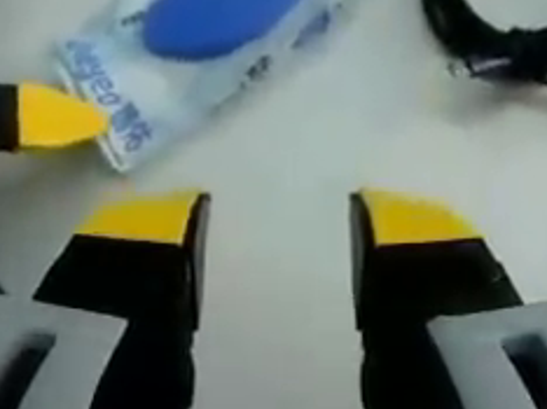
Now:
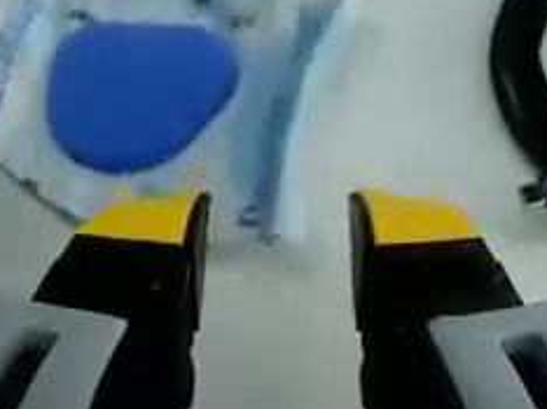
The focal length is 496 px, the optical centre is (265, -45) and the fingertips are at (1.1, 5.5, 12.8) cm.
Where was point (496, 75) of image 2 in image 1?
[428, 8]
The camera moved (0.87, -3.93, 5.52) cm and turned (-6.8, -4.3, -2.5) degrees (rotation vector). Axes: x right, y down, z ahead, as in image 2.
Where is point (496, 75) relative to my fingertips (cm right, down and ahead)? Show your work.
In image 1: (428, 8)
Lens distortion: too large to triangulate
Depth ≈ 15.3 cm
Right of the camera ≈ 7.9 cm
Down from the camera ≈ 4.1 cm
From the fingertips = (right, down, depth) - fingertips = (7.9, 4.1, 15.3) - (1.1, 5.5, 12.8) = (6.8, -1.4, 2.5) cm
Between the fingers? no
